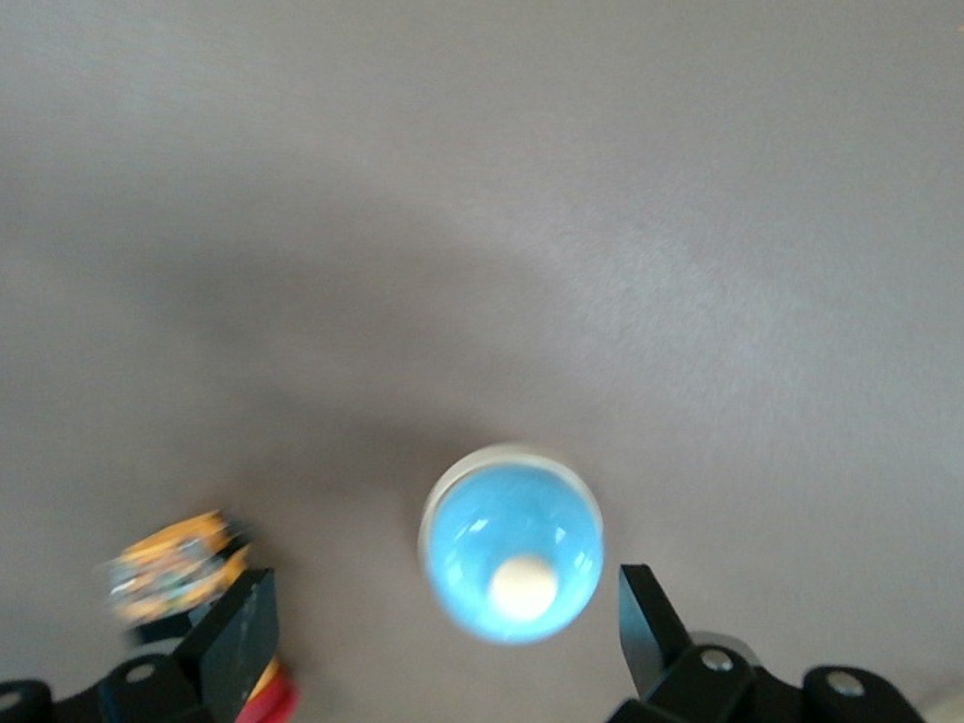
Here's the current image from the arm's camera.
**Question:** With respect to the gripper, is the light-blue domed bell located on the left or on the right?
**Answer:** right

